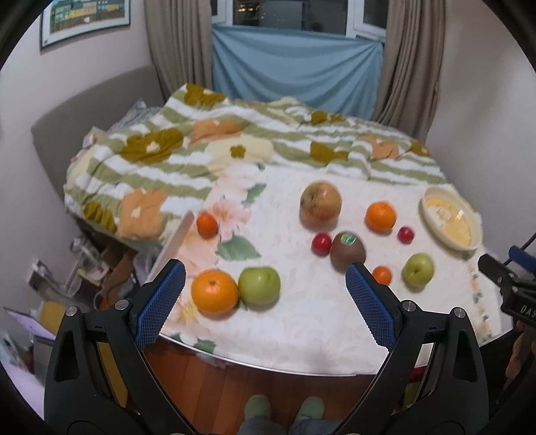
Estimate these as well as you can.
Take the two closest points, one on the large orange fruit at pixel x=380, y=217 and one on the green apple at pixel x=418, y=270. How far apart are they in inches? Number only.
3

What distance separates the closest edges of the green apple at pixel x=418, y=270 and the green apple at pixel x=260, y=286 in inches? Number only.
8

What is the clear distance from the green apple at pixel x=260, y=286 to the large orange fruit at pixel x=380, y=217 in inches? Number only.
8

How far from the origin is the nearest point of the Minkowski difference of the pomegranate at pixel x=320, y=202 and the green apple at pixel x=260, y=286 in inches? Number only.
5

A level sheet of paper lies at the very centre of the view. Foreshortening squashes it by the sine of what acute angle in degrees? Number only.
48

